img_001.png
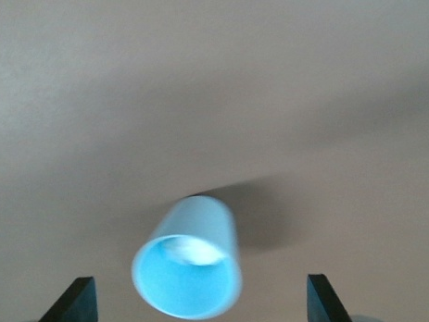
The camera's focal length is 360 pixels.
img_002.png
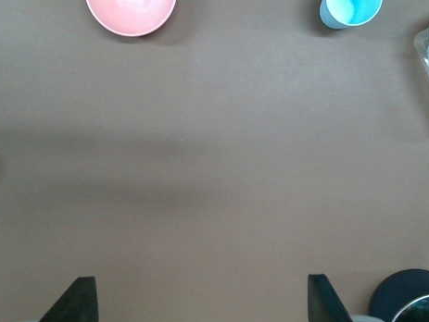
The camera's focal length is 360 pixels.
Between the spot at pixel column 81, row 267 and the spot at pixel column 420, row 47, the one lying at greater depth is the spot at pixel column 81, row 267.
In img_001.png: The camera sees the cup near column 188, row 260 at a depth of 31.0 centimeters.
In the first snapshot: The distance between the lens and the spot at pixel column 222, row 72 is 28.9 centimeters.
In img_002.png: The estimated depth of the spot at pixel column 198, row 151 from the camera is 60.0 centimeters.
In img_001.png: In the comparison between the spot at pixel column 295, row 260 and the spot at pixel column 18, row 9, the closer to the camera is the spot at pixel column 18, row 9.
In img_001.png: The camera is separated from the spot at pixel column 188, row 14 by 27.5 centimeters.
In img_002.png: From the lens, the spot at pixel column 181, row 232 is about 62.9 centimeters away.
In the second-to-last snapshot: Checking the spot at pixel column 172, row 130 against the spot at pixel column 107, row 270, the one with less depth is the spot at pixel column 172, row 130.
